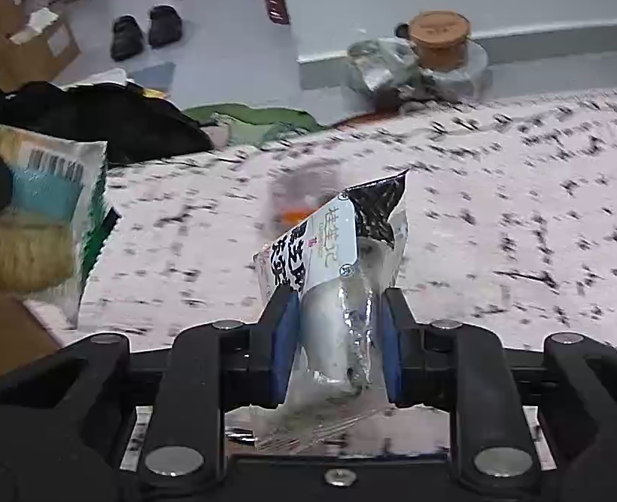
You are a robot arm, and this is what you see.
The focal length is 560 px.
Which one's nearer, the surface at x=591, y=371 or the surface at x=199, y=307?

The surface at x=591, y=371.

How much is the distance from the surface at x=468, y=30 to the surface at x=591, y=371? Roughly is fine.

1165mm.

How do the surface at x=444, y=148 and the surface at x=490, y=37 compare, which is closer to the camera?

The surface at x=444, y=148.

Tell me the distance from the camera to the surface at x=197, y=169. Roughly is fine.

398mm.

